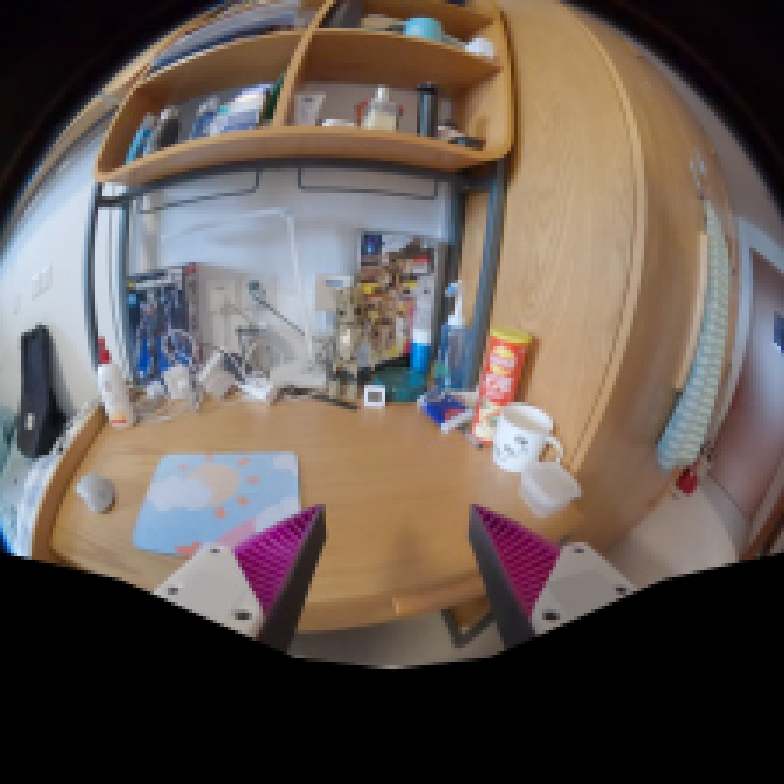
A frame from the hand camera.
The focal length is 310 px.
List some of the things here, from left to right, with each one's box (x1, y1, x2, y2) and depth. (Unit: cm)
1. blue mouse pad: [133, 452, 301, 556]; 35.4 cm
2. white desk lamp: [161, 206, 326, 388]; 72.7 cm
3. gold robot figurine: [329, 287, 364, 399]; 63.9 cm
4. small white digital clock: [364, 385, 385, 410]; 64.9 cm
5. blue tissue pack: [420, 392, 469, 427]; 63.0 cm
6. clear pump bottle: [434, 280, 469, 392]; 68.9 cm
7. red chip can: [472, 329, 532, 444]; 47.3 cm
8. white mug: [494, 402, 564, 472]; 44.7 cm
9. clear plastic bowl: [522, 462, 581, 518]; 39.6 cm

